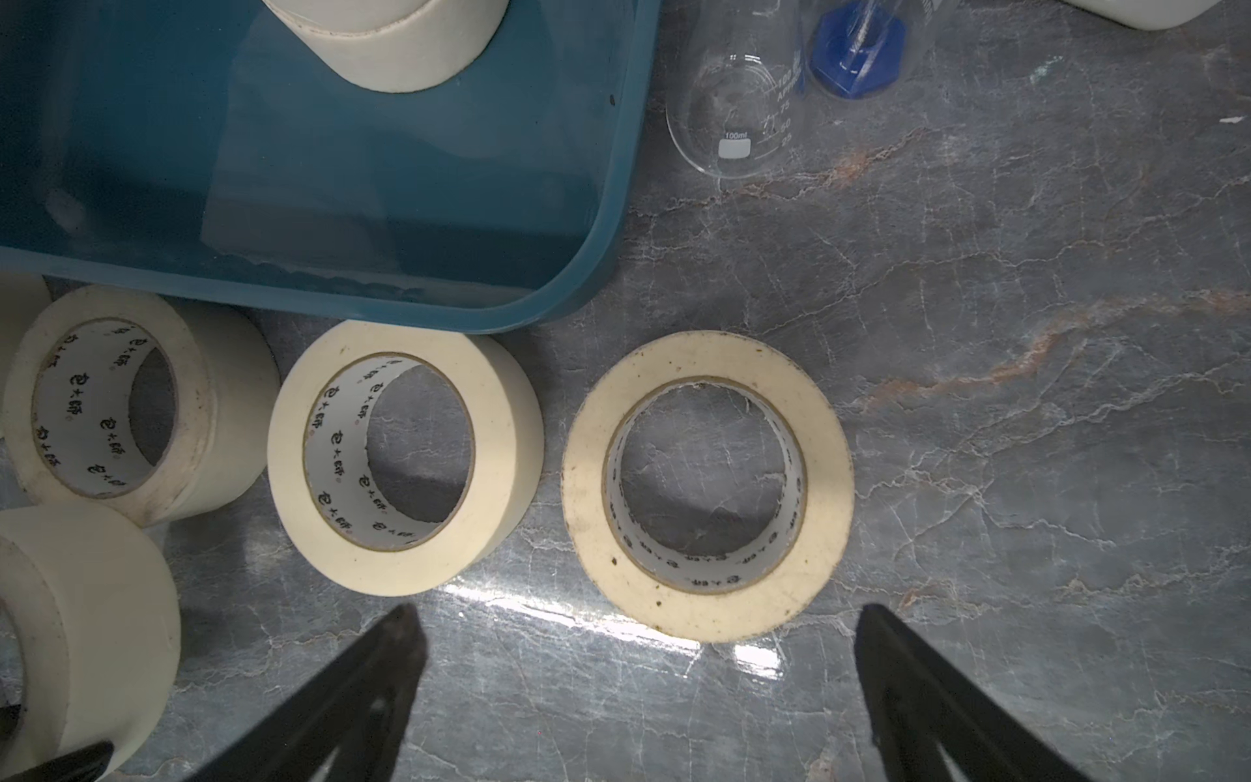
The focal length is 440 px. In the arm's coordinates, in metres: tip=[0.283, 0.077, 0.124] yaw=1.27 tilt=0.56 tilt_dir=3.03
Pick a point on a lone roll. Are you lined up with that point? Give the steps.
Lone roll: at (707, 484)
Going straight down, the gripper lands at: (664, 514)
Error right in the image ~ 0.021 m
Error up in the image ~ 0.015 m
Image right, in the arm's axes = (cos(yaw), sin(yaw)) = (cos(1.27), sin(1.27)) = (0.296, 0.955)
Image up, in the arm's axes = (-sin(yaw), cos(yaw)) = (-0.955, 0.296)
Move = error right * image right + error up * image up = 0.021 * (0.296, 0.955) + 0.015 * (-0.955, 0.296) = (-0.008, 0.024) m
Target = tip + move = (0.283, 0.077) + (-0.008, 0.024) = (0.275, 0.101) m
Distance to move = sqrt((-0.008)**2 + 0.024**2) = 0.025 m
Lined up (within 0.02 m)? 0.025 >= 0.02, so no
